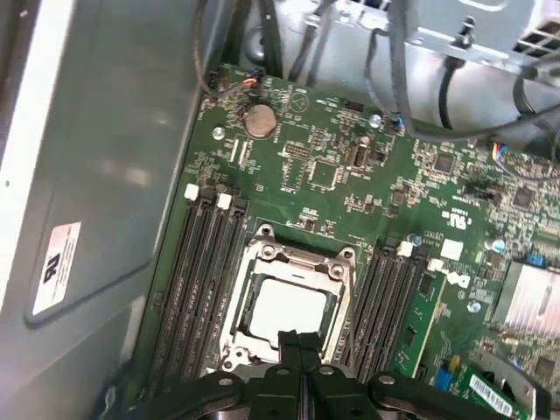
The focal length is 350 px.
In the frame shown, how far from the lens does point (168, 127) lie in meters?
0.188

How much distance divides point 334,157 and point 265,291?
3.87 inches

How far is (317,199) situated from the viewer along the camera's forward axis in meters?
0.228

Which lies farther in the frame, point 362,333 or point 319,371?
point 362,333

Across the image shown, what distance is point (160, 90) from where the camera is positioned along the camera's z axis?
163 mm

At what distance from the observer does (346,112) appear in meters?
0.225

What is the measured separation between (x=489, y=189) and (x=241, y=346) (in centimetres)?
19.6

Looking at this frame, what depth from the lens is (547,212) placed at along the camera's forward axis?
0.231 meters

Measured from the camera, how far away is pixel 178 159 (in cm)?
21.9

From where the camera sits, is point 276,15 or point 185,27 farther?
point 276,15

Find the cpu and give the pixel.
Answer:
(289, 306)

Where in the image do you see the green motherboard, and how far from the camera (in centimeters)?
(324, 165), 22.7 centimeters

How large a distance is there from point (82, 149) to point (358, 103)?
164 mm

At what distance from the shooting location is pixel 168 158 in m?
0.202

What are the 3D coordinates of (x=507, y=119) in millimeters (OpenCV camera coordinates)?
(160, -66, 239)

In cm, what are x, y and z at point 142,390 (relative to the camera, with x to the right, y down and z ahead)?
(-9.4, 12.0, 23.3)

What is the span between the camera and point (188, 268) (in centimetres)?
22.7

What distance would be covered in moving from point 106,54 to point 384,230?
18.4cm
